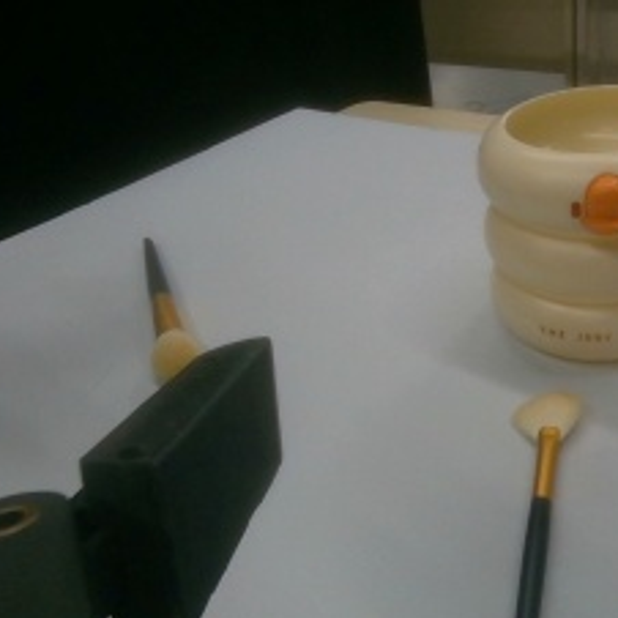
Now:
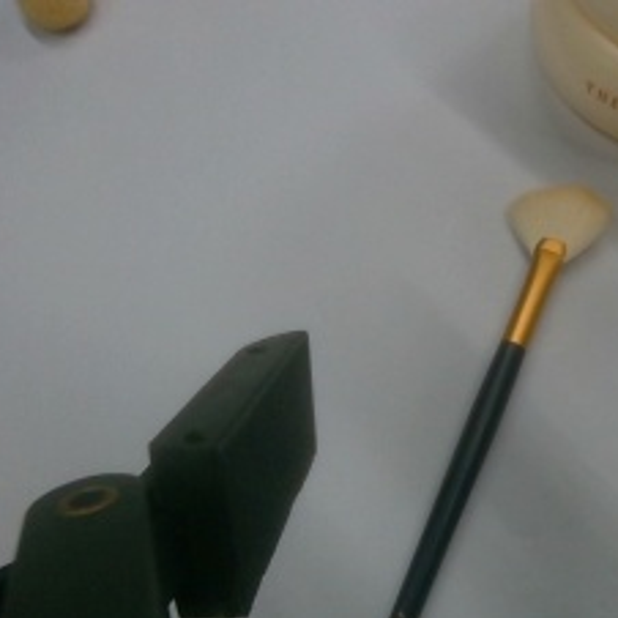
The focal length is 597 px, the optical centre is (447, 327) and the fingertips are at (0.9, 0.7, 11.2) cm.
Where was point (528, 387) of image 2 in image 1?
[562, 525]
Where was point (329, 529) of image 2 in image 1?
out of view
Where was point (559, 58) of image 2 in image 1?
[518, 320]
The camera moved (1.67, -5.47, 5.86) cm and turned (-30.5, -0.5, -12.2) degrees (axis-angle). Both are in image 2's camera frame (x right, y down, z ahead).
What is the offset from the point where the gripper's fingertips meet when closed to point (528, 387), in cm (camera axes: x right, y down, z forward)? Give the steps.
In image 1: (562, 525)
Lens distortion: small
Corrected for the turn = (562, 525) rotated by (30.5, 0.5, 12.2) degrees = (554, 221)
Parallax in y = 221 - 387 = -166 px
Pixels from centre = 221 - 327 = -106 px
Depth = (focal length × move down - pixels from centre × move ahead) / parallax = (597 × (-5.47) - (-106) × 5.86) / (-166) = (-3265.59 - (-621.16)) / (-166) = -2644.43 / (-166) = 15.9 cm
Right of the camera = (x - centre x) × depth / focal length = (528 - 447) × 15.9 / 597 = 2.2 cm
Down from the camera = (y - centre y) × depth / focal length = (387 - 327) × 15.9 / 597 = 1.6 cm
Offset = (right, down, depth) - fingertips = (2.2, 1.6, 15.9) - (0.9, 0.7, 11.2) = (1.3, 0.9, 4.7) cm
If I closed now, would that point be between the fingertips? no
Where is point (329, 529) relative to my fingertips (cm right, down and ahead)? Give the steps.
In image 1: out of view, so can't triangulate
Depth ≈ 15.2 cm
Right of the camera = (x - centre x) × depth / focal length = (329 - 447) × 15.2 / 597 = -3.0 cm
Down from the camera = (y - centre y) × depth / focal length = (529 - 327) × 15.2 / 597 = 5.1 cm
Offset = (right, down, depth) - fingertips = (-3.0, 5.1, 15.2) - (0.9, 0.7, 11.2) = (-3.9, 4.4, 4.0) cm
If I closed now, would that point be between the fingertips? no
